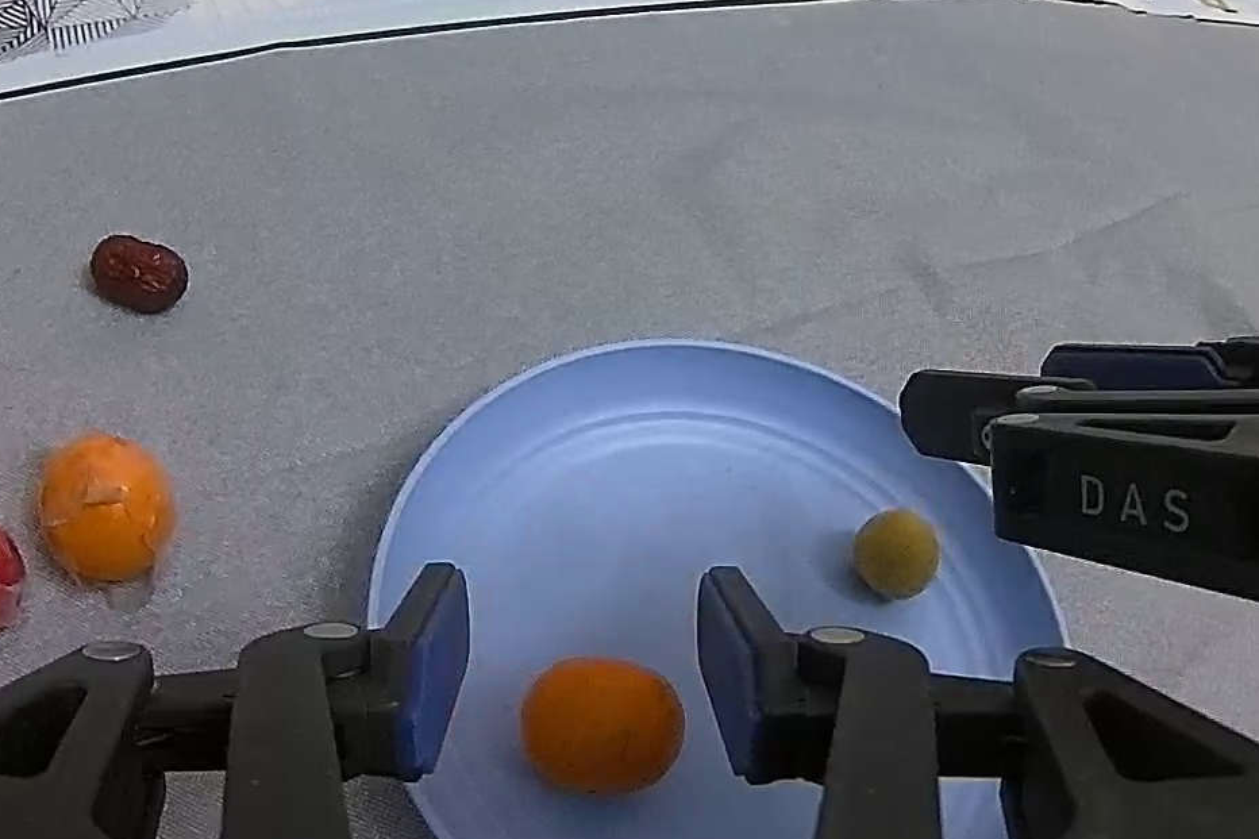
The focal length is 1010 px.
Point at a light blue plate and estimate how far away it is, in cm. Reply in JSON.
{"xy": [646, 443], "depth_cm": 30.3}
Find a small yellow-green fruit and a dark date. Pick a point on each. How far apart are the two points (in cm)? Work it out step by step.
Small yellow-green fruit: at (894, 550), depth ≈ 28.1 cm
Dark date: at (138, 272), depth ≈ 29.3 cm
Difference across the image ≈ 24.6 cm
Depth difference = 29.3 - 28.1 = 1.2 cm
Straight-line distance = sqrt(difference across the image^2 + depth difference^2) = sqrt(24.6^2 + 1.2^2) = 24.6 cm
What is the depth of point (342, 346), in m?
0.312
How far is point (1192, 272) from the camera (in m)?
0.451
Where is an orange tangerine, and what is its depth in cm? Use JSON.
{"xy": [603, 726], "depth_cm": 21.5}
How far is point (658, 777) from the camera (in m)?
0.223
